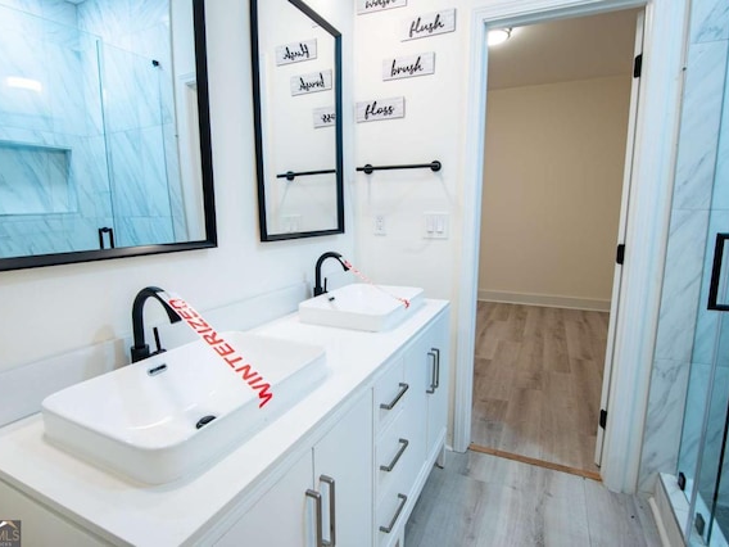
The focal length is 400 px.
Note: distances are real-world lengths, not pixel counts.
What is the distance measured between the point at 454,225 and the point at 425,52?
82 cm

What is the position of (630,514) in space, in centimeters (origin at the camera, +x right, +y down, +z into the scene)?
(110, 100, 170)

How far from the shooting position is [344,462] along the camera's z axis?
36.9 inches

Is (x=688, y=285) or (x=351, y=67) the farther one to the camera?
(x=351, y=67)

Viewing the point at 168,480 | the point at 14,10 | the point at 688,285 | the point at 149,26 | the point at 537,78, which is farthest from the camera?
the point at 537,78

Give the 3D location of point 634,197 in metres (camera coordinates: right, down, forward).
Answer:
(1.10, -0.31, 1.68)

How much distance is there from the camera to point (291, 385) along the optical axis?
858 millimetres

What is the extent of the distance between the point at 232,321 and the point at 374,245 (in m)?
1.00

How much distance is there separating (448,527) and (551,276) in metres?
3.79

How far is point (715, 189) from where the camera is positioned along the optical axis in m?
1.53

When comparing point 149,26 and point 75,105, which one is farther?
point 149,26

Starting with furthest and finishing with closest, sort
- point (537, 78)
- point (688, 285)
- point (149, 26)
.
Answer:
point (537, 78) > point (688, 285) > point (149, 26)

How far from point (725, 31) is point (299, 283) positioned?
1.81 meters

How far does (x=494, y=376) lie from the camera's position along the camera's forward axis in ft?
9.72

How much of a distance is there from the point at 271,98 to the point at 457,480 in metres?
1.84

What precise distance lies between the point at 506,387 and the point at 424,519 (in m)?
1.38

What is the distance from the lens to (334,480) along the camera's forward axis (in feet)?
2.89

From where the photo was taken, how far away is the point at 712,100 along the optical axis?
151cm

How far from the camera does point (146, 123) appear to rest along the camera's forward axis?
1064mm

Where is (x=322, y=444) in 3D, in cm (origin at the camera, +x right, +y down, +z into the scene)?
(-9, 36, 84)

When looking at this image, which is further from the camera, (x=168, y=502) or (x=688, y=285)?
(x=688, y=285)

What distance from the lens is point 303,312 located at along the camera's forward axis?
1.49 m

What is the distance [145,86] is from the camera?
106cm
